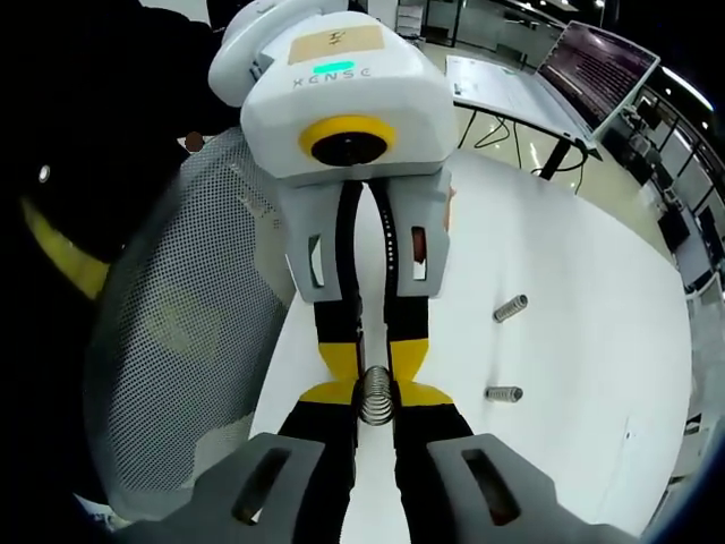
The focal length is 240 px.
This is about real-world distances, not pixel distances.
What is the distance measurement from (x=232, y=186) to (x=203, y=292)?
0.357 ft

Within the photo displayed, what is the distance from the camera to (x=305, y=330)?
25.0 centimetres

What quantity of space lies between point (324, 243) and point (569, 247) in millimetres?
403

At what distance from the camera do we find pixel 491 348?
0.24 m

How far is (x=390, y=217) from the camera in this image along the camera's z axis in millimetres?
115

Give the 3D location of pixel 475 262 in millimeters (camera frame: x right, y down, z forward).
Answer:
(132, -19, 287)

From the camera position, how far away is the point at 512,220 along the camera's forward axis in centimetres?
32.0

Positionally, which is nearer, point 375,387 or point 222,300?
point 375,387

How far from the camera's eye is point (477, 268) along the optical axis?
0.28 meters

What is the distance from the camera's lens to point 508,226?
1.033 feet

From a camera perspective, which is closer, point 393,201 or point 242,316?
point 393,201

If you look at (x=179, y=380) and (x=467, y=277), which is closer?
(x=179, y=380)

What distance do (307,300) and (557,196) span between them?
1.642 ft

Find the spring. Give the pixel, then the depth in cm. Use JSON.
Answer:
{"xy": [376, 400], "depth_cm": 10.5}

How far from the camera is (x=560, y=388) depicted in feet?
0.69

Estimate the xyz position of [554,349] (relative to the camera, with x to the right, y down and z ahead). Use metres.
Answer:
(0.235, 0.094, 0.233)

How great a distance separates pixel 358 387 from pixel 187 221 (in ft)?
0.66

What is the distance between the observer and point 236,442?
0.659 feet
